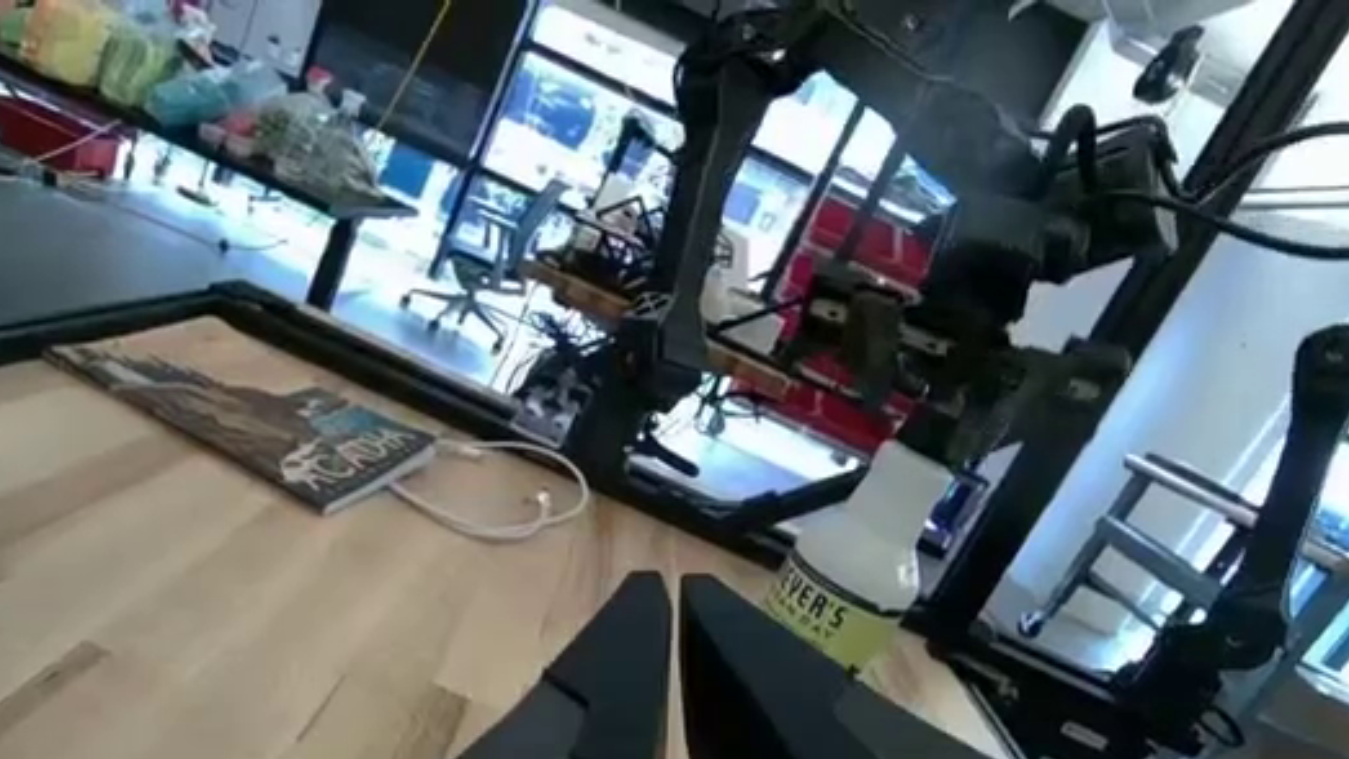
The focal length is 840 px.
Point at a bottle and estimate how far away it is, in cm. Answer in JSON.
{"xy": [844, 592], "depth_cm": 42.0}
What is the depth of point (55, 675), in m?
0.310
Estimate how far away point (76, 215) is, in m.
3.775
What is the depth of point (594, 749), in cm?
6.3
